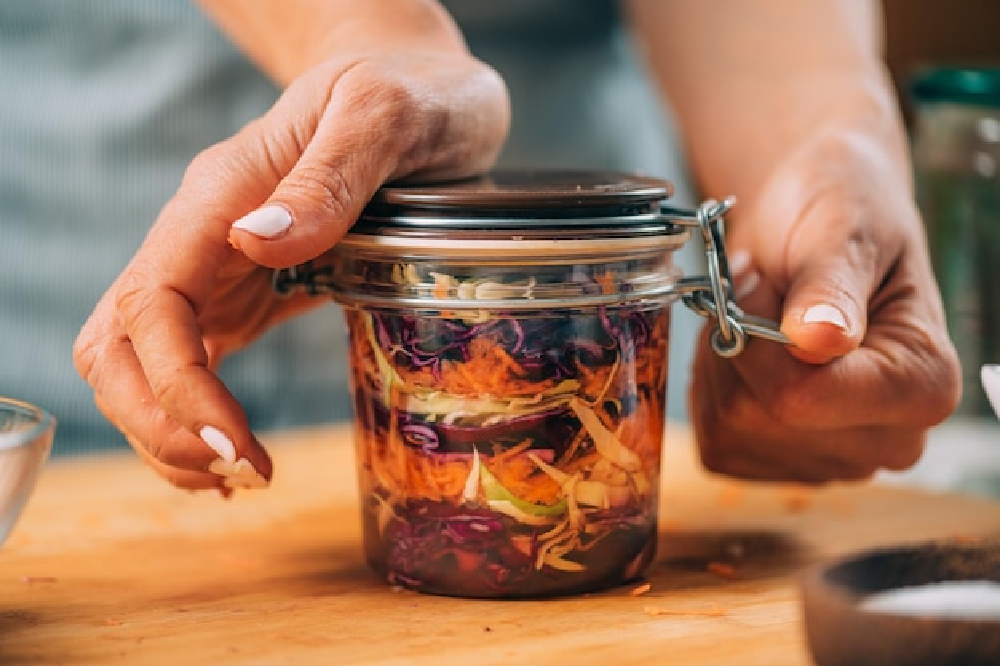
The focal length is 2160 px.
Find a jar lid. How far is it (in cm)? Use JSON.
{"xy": [521, 214], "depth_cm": 64.1}
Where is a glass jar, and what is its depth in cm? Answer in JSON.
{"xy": [516, 374], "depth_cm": 64.4}
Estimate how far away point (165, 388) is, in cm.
64.9
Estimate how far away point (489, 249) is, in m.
0.636
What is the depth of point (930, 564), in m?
0.582
